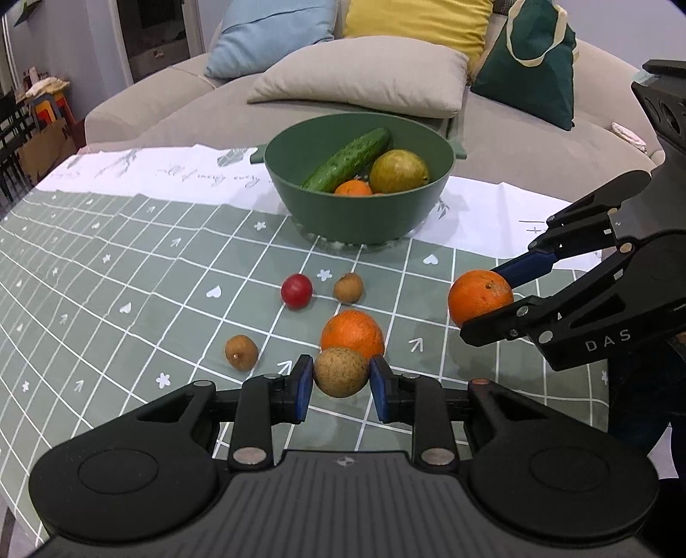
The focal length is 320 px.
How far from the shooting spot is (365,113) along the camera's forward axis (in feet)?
1.194

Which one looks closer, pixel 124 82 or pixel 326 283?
pixel 326 283

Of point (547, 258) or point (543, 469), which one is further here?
point (547, 258)

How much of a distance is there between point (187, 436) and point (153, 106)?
0.962 metres

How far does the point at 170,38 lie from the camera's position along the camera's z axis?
111.52 inches

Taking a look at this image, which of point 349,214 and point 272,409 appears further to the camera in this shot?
point 349,214

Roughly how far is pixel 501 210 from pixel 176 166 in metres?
0.501

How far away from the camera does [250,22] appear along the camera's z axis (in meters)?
0.756

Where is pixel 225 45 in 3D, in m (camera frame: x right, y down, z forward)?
(-0.395, -0.800, 0.781)

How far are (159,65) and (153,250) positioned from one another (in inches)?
136.55

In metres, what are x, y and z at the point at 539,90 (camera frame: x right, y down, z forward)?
(0.429, -0.432, 0.507)

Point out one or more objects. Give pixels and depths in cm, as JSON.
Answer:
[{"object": "cucumber", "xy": [350, 159], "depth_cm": 33.9}, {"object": "small tan longan", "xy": [242, 353], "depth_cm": 22.6}, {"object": "yellow-green round fruit", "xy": [399, 171], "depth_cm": 32.0}, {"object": "green bowl", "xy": [360, 215], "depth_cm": 25.9}, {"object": "red cherry tomato", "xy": [297, 291], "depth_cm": 26.4}, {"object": "loose mandarin", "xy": [353, 335], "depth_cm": 21.3}]

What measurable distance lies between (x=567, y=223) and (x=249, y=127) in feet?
1.806

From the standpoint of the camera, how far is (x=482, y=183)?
1.318ft

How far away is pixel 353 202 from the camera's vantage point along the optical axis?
0.246 m

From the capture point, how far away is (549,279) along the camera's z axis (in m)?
0.287

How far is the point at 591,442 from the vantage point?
0.051 metres

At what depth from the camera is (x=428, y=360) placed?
0.243 meters
